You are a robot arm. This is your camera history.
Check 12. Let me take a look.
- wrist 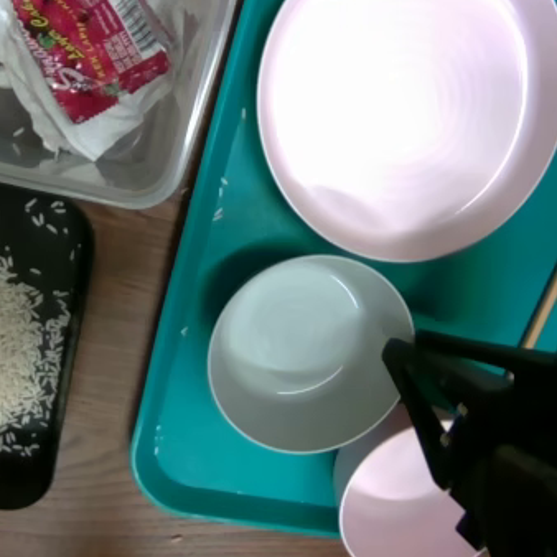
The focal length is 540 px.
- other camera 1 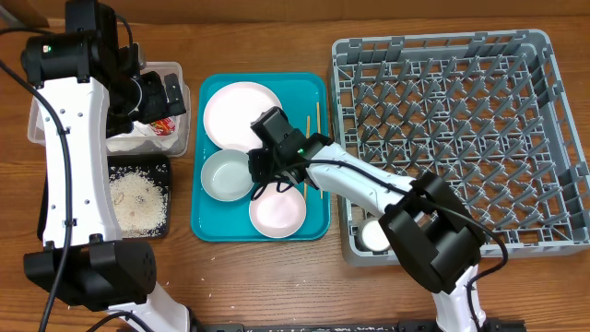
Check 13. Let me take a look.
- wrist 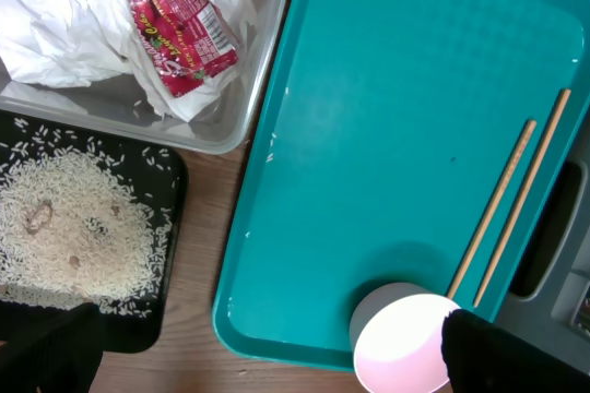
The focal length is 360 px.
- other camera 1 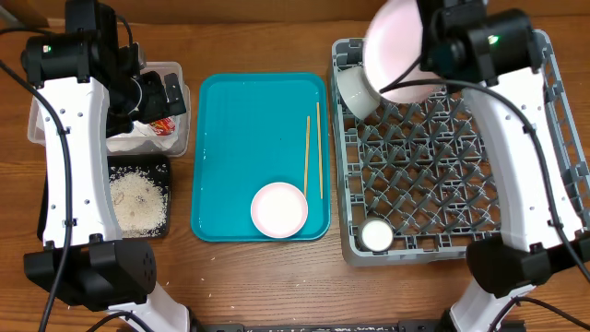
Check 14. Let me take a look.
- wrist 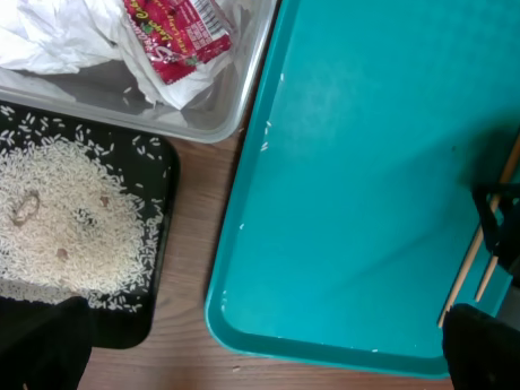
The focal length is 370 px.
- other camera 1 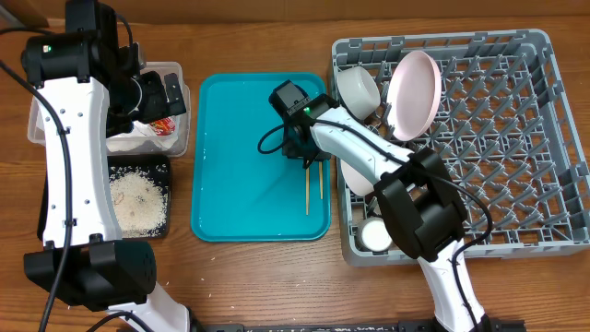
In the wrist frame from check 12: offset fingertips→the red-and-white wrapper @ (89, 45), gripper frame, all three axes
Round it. 7 cm left / 6 cm up / 21 cm forward
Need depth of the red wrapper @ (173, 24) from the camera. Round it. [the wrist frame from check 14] 26 cm
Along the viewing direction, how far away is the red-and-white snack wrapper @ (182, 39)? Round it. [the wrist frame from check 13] 26 cm
